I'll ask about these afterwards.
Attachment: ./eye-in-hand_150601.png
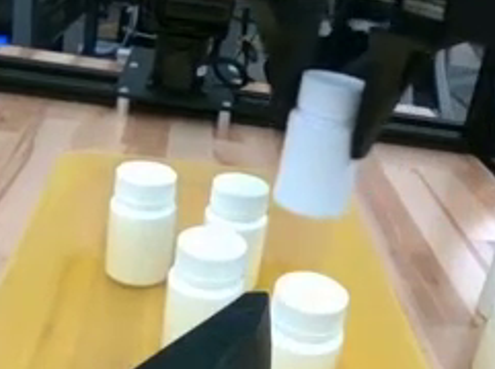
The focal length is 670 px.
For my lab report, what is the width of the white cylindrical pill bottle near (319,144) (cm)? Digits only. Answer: 3.3
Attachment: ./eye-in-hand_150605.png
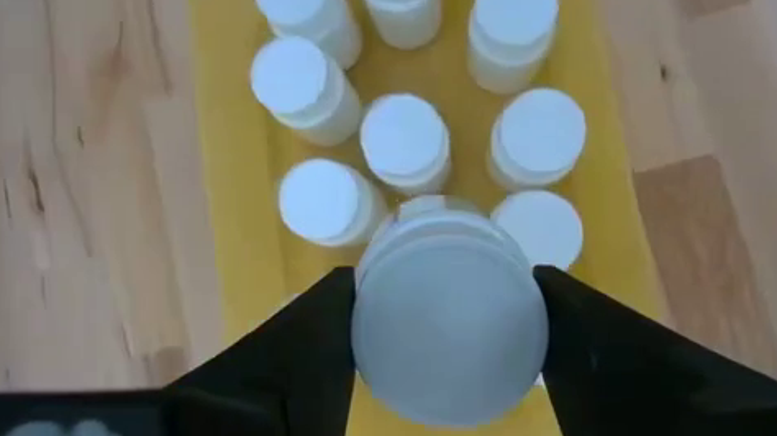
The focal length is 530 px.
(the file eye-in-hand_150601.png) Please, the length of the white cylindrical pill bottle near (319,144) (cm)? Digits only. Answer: 7.5
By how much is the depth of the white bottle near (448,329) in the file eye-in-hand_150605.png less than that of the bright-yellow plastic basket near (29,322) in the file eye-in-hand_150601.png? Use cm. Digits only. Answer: 24.5
